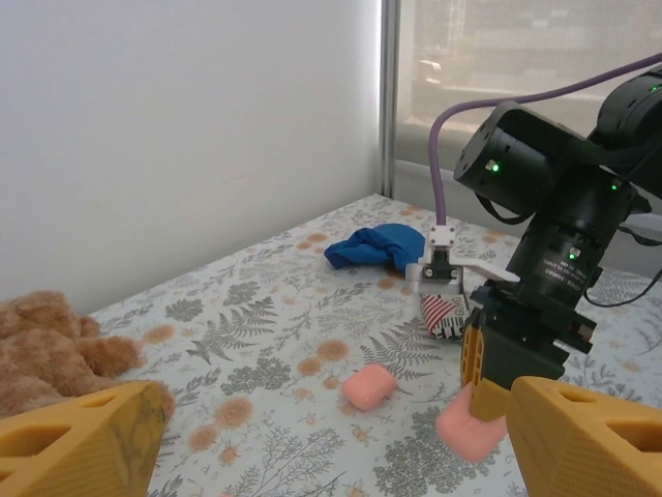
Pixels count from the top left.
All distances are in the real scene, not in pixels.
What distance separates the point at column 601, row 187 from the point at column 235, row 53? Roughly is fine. 62 centimeters.
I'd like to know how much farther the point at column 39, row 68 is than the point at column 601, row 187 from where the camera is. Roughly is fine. 24 centimeters.
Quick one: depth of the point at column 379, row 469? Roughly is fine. 39 centimeters.
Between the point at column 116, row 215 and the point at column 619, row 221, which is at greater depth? The point at column 116, row 215.
